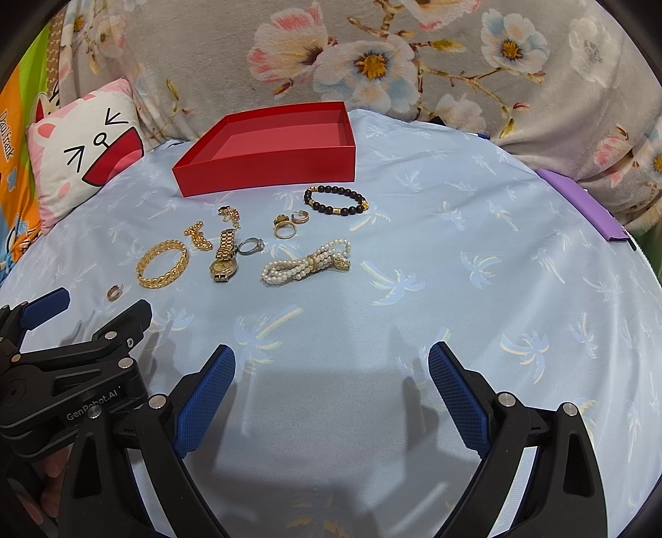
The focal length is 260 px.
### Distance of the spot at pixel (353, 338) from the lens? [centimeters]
Depth: 15.4 cm.

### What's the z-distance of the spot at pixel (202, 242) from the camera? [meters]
Estimated at 0.225 m.

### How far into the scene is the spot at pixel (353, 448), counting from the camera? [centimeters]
It's roughly 10.6 cm from the lens.

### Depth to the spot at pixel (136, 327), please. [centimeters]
10.7 cm, roughly.

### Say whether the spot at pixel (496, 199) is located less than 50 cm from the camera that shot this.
Yes.

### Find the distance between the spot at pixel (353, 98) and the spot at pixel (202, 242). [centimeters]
They're about 46.0 cm apart.

